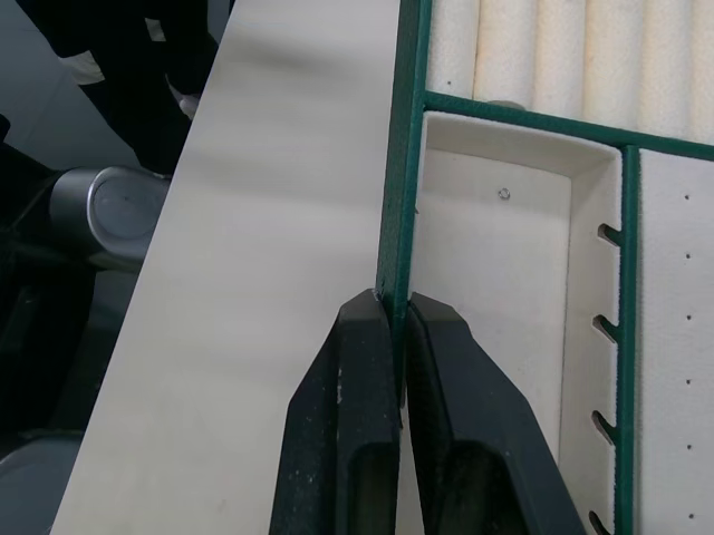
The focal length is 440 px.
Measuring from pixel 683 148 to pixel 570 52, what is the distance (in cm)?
3.9

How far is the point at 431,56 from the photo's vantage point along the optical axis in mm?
106

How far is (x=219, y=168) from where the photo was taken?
0.250 meters

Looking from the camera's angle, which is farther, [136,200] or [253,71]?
[136,200]

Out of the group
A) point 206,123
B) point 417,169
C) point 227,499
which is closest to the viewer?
point 417,169

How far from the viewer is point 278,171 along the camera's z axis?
0.810 ft

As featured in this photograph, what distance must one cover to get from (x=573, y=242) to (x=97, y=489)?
21.5 centimetres

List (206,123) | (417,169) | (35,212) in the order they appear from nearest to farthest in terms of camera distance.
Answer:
(417,169)
(206,123)
(35,212)

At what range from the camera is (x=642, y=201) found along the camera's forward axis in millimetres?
109

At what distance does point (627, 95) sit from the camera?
4.52 inches

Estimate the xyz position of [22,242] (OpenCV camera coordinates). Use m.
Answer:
(-0.238, -0.019, 0.312)

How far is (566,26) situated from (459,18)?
32 mm

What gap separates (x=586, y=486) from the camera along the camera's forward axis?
104 millimetres

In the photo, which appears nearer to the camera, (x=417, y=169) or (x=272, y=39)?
(x=417, y=169)

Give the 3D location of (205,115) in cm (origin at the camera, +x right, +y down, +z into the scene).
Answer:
(-9.1, -9.3, 26.4)

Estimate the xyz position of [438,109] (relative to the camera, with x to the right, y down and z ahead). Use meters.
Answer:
(0.020, -0.037, 0.103)

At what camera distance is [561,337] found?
4.75 inches

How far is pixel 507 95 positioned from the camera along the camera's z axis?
10.6 centimetres

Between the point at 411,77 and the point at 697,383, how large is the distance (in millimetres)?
100

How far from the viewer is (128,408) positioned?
20.3cm

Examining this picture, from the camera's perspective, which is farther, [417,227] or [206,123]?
[206,123]

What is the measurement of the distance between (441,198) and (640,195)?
0.162ft

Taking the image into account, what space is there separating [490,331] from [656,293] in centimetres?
4.0
